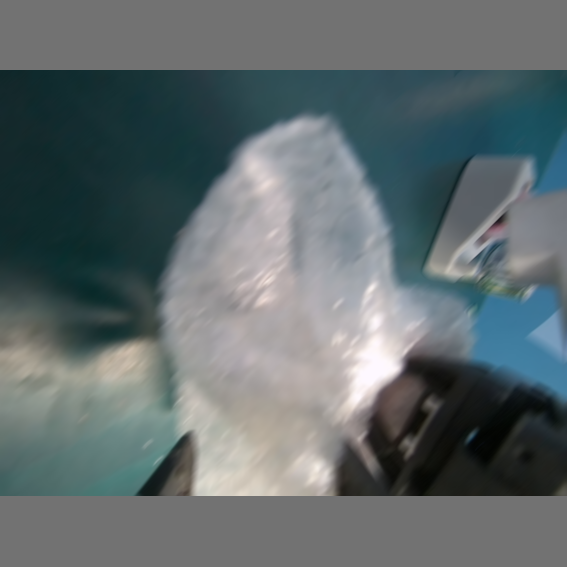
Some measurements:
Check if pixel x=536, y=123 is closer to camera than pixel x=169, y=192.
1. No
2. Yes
1
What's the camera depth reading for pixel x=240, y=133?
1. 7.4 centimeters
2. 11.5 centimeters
2
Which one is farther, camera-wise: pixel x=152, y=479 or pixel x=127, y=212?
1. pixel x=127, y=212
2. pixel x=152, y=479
1
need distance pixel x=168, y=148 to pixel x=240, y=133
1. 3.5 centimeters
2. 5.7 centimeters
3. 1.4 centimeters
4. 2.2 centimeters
1
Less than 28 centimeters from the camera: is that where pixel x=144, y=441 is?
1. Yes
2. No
1
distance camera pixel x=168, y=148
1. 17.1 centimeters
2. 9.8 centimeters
2
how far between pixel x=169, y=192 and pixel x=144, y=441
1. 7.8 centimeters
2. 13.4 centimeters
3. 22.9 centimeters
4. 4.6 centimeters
2
